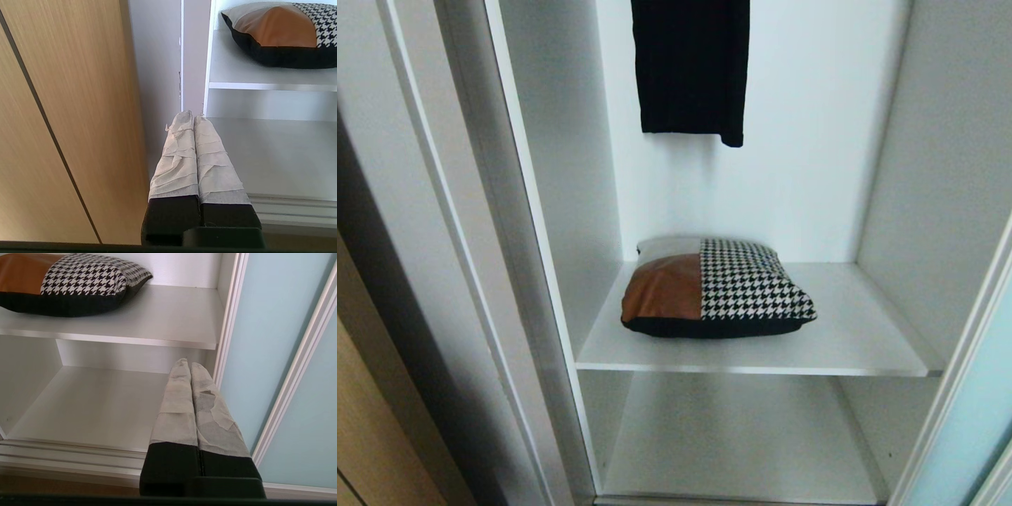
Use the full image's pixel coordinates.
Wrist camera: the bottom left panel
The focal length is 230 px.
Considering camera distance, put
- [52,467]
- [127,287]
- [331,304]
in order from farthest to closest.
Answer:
[52,467] → [127,287] → [331,304]

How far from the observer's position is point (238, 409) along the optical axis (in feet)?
1.924

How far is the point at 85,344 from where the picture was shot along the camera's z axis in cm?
112.9

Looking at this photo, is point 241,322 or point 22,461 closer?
point 241,322

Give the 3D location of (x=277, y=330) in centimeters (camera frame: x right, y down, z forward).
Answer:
(21.5, -9.7, 44.9)

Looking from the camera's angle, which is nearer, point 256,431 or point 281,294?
point 281,294

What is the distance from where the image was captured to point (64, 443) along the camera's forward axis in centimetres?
86.2

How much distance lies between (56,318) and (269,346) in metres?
0.553

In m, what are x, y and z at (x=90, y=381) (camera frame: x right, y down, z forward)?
(-0.389, 0.011, 1.130)

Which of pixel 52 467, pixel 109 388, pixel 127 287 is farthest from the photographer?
pixel 109 388

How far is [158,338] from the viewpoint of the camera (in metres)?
0.552

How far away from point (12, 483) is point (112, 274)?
79.9 centimetres

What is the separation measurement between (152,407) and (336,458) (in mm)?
672

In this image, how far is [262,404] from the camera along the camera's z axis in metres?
0.567

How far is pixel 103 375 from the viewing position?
3.850ft

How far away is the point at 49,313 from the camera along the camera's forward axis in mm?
607

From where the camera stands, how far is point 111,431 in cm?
91.4

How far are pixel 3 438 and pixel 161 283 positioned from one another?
855 millimetres

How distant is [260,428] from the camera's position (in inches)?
24.30

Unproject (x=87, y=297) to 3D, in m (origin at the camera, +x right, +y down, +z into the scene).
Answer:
(-0.200, -0.203, 0.559)

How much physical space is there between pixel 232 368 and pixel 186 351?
0.582 metres

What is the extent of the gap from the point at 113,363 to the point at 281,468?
0.883 meters

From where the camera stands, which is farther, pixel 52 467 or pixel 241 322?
pixel 52 467
